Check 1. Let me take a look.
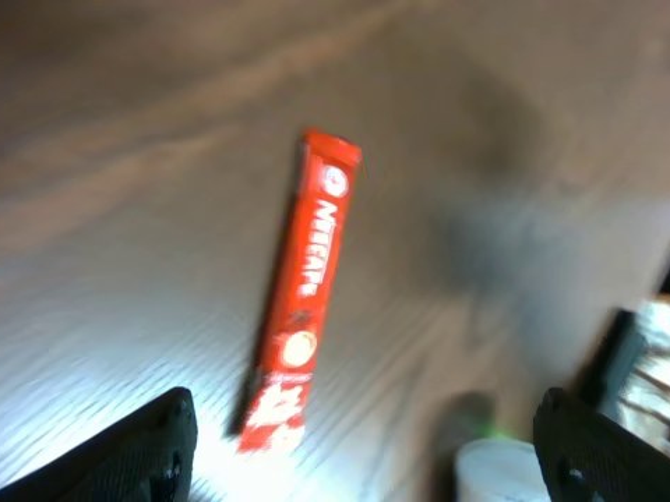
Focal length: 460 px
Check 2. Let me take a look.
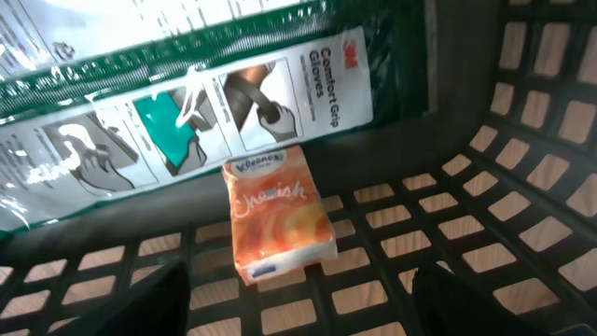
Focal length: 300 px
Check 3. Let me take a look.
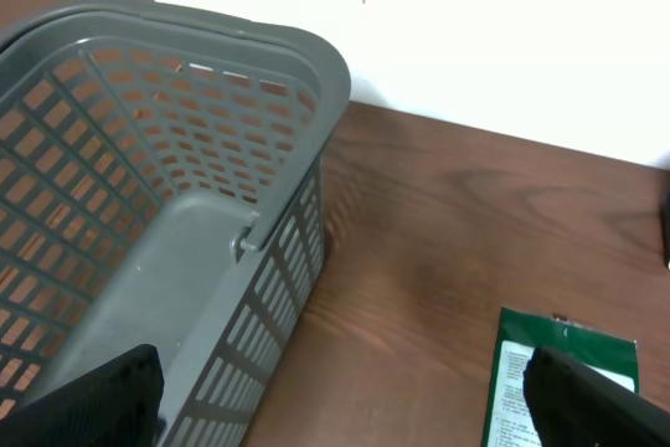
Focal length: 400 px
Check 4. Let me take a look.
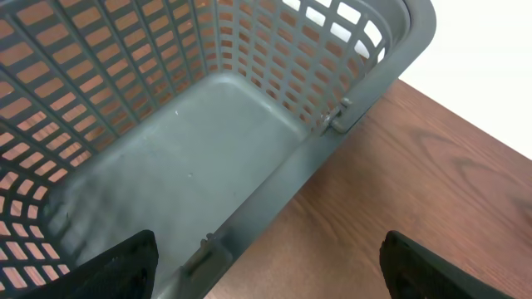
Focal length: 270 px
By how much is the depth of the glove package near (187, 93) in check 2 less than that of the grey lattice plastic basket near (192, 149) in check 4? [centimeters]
25.7
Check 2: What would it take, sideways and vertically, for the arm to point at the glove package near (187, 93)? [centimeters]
6.1 to the left, then 3.6 up
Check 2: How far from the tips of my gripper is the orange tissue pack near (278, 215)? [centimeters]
6.3
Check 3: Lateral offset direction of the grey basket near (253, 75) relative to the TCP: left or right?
left
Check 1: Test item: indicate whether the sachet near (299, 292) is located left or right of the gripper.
left
